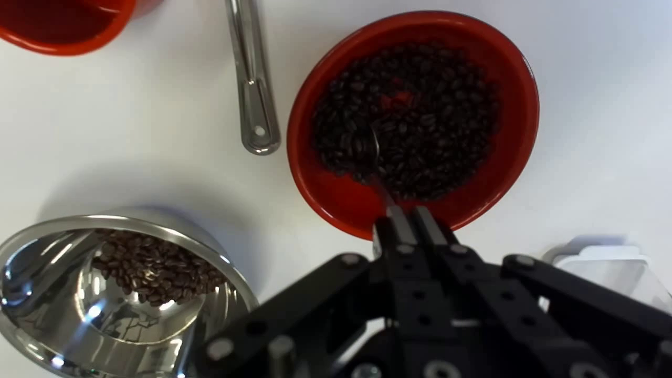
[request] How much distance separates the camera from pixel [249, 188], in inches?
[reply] 12.7 inches.
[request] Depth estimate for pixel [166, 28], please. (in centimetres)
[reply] 25.8 centimetres.
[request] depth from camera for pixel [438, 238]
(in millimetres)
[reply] 142 millimetres.
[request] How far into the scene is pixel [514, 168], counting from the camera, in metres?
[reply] 0.251 metres.
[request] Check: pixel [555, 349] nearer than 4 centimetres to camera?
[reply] No.
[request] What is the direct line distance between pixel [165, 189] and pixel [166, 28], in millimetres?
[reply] 127 millimetres.
